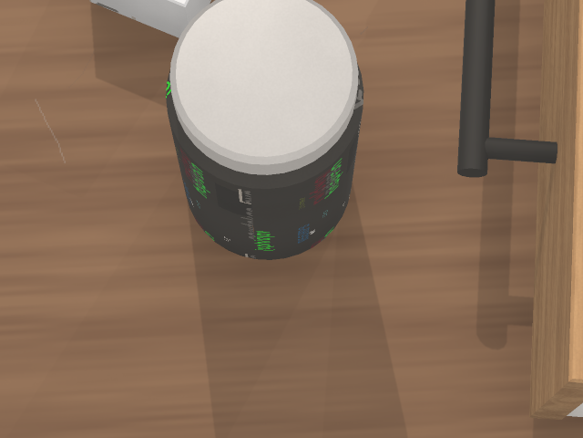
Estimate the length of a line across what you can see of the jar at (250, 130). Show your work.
Physical size ≈ 6.2 cm
Endpoints: (171, 130), (359, 130)
Apparent size = 359 - 171 = 188 px
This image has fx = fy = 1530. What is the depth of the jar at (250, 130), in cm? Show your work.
Distance from the camera = focal length × physical size / apparent size = 1530 × 6.2 / 188 = 50.5 cm
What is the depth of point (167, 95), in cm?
50.7
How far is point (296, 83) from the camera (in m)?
0.488
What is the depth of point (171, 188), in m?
0.606
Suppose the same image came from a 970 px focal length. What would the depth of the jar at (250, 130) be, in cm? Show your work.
Distance from the camera = focal length × physical size / apparent size = 970 × 6.2 / 188 = 32.0 cm
